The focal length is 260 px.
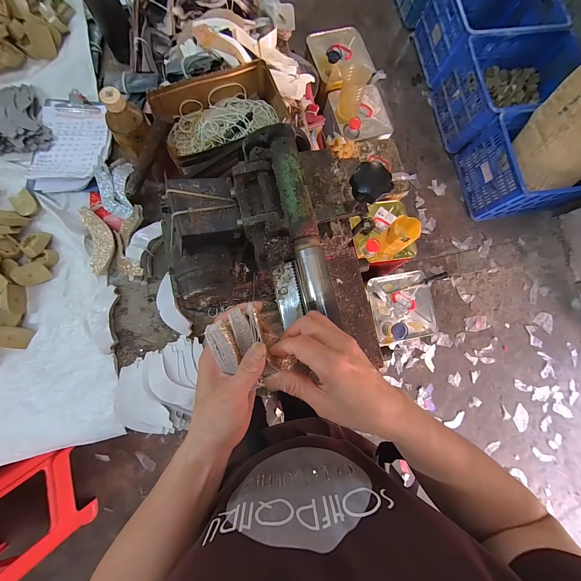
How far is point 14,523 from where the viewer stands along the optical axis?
1.067 metres

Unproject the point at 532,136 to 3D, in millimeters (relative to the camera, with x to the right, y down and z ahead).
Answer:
(1104, -699, 1175)

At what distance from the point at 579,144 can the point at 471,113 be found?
0.455 m

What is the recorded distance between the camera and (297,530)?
199mm

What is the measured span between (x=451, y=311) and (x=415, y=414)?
52.31 inches

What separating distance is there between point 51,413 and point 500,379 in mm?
1801

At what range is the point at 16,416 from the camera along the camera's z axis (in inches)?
18.88

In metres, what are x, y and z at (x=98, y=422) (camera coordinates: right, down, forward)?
(-0.365, 0.251, 0.491)

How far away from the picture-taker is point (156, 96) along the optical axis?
460mm

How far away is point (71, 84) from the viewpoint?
1.917ft

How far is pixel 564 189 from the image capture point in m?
1.256

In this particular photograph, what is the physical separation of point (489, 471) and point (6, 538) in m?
1.770

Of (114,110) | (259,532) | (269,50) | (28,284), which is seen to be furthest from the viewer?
(269,50)

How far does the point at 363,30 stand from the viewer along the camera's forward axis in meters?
1.568

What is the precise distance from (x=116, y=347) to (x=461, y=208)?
1.678 metres

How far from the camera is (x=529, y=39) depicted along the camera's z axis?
125.9 centimetres

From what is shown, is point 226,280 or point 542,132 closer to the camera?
point 226,280

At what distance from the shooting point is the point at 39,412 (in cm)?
48.3

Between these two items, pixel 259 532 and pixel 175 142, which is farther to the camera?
pixel 175 142

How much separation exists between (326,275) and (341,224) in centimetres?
9.3

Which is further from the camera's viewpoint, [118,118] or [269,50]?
[269,50]

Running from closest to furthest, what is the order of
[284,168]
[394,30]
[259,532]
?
[259,532]
[284,168]
[394,30]

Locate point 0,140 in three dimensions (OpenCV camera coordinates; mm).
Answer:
(-588, -304, 523)
